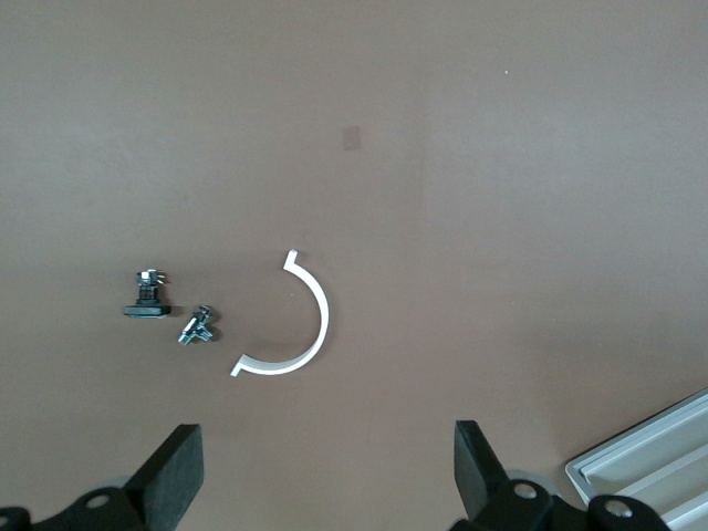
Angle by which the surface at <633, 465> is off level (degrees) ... 64
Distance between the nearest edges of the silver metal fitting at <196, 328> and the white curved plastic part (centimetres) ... 5
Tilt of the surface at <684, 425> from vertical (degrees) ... 47
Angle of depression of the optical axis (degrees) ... 81
